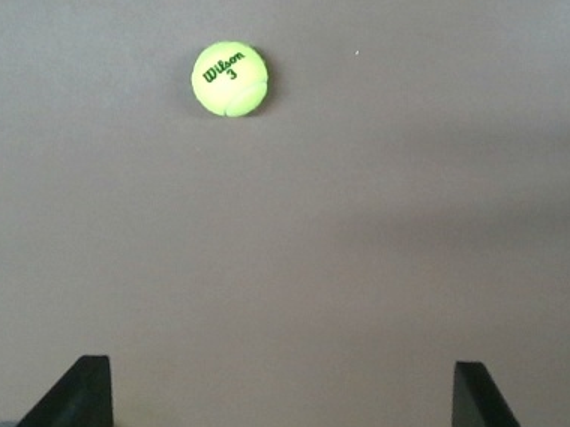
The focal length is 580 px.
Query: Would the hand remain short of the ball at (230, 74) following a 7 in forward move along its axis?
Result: yes
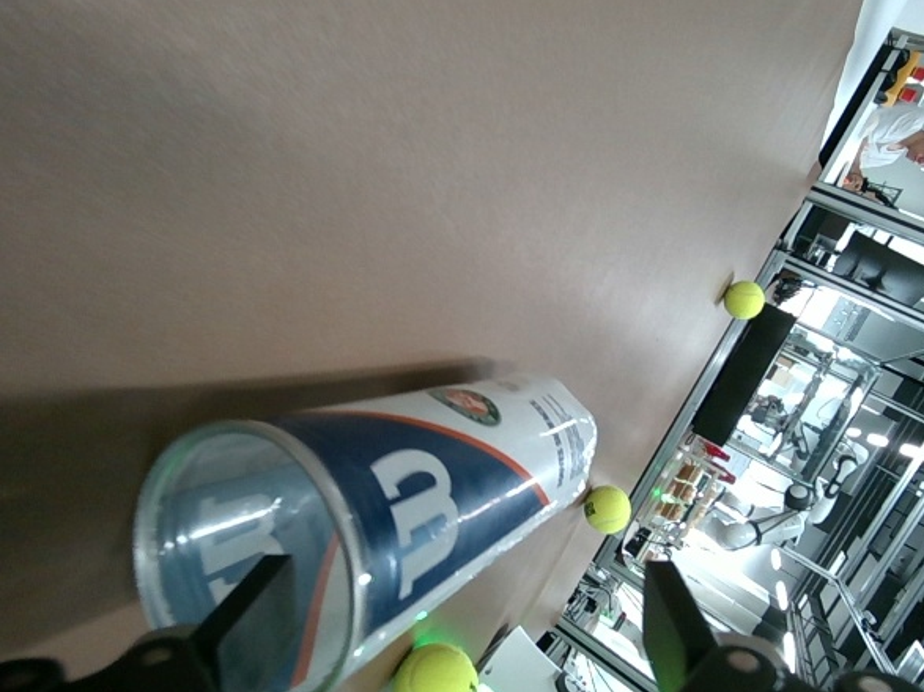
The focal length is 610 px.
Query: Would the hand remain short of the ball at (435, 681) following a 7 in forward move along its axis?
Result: yes
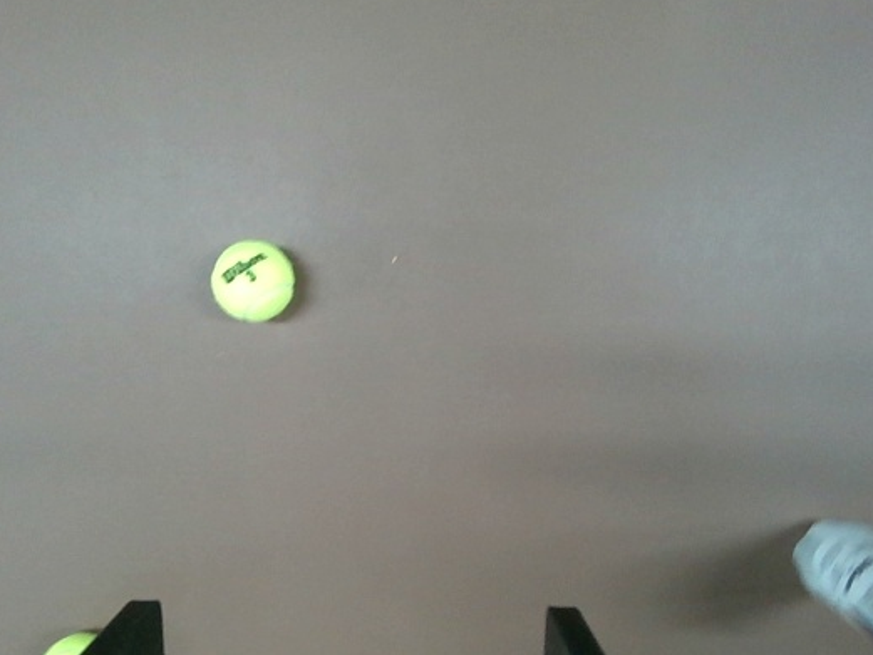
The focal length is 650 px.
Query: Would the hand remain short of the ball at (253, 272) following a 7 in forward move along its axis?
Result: yes
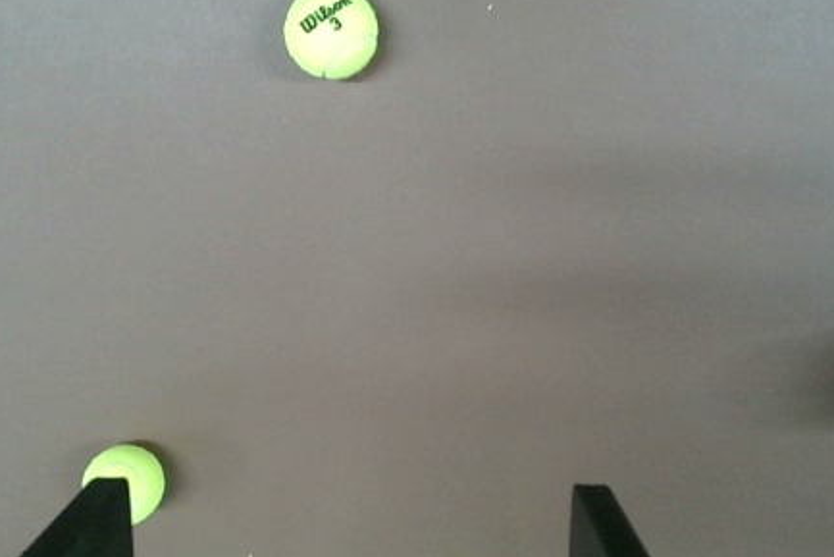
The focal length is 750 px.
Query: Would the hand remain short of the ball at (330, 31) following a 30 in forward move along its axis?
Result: no
